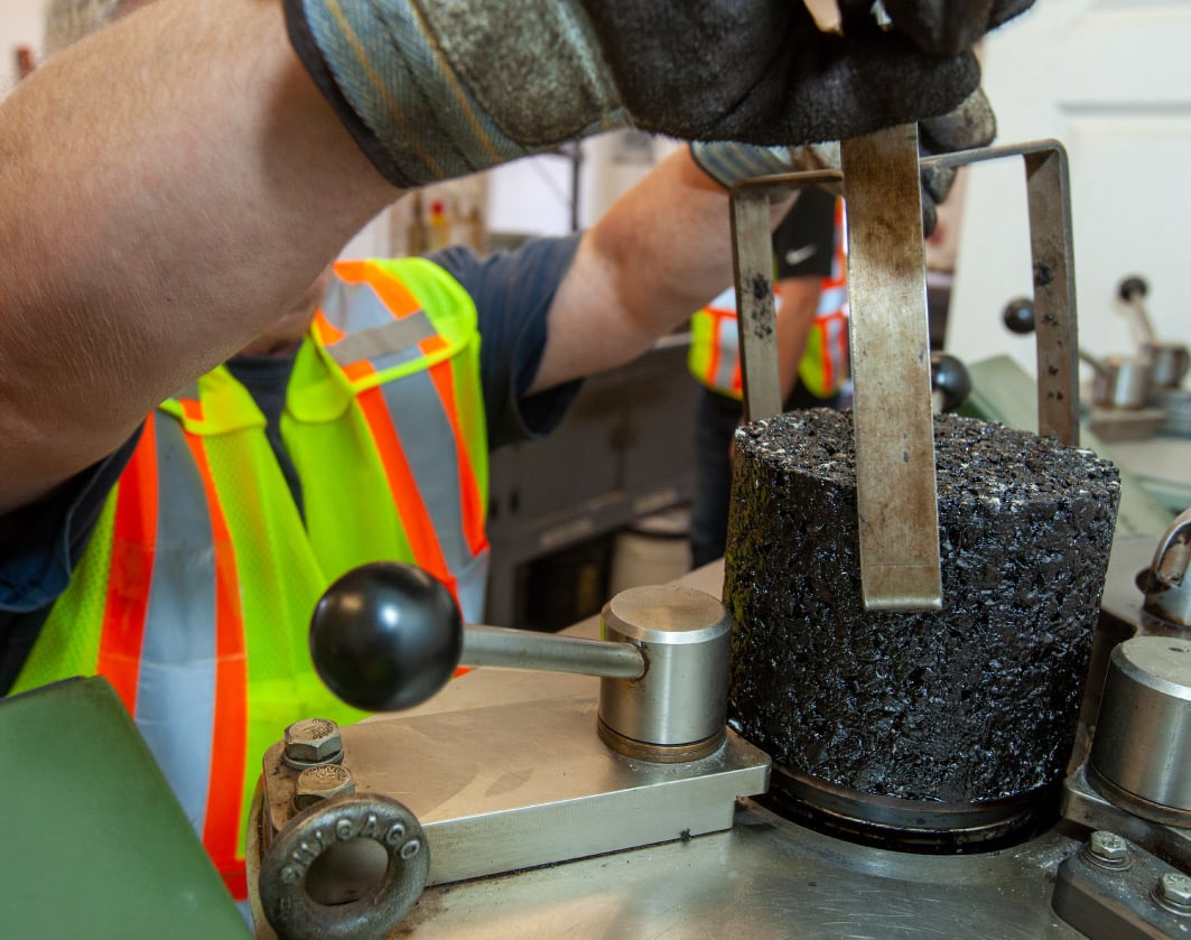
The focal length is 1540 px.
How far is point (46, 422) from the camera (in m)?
0.711
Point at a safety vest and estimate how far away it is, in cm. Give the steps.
Position in the image: (251, 550)
Endpoints: (142, 732), (456, 284)
Size in pixels = sqrt((456 - 142)**2 + (732 - 284)**2) = 547 px
True size ~ 36.0 cm
Distance = focal length * true size / size in pixels = 1540 * 36.0 / 547 = 101.4 cm
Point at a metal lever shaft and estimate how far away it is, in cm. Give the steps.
Position in the image: (550, 653)
Endpoints: (465, 643), (643, 662)
Size in pixels = sqrt((643 - 465)**2 + (662 - 643)**2) = 179 px
True size ~ 7.0 cm
Distance = focal length * true size / size in pixels = 1540 * 7.0 / 179 = 60.2 cm
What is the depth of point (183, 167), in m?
0.629
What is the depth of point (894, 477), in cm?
59.9
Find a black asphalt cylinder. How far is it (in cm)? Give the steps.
Position in the image: (913, 670)
Endpoints: (895, 830), (934, 416)
Size in pixels = sqrt((934 - 895)**2 + (830 - 416)**2) = 416 px
True size ~ 17.5 cm
Distance = focal length * true size / size in pixels = 1540 * 17.5 / 416 = 64.8 cm
